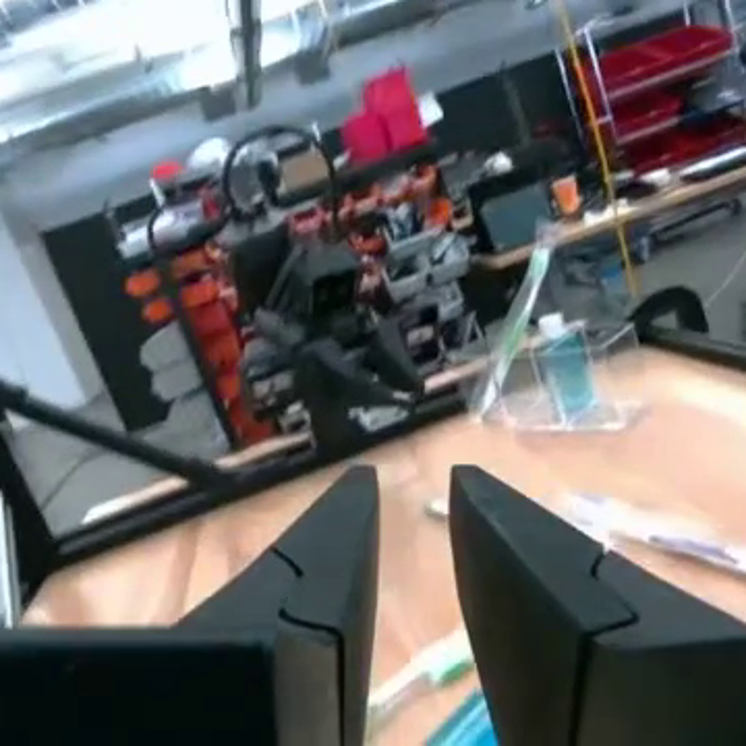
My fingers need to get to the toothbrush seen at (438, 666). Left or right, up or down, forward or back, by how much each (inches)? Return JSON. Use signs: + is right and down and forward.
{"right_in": 1.6, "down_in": 9.1, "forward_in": 7.9}

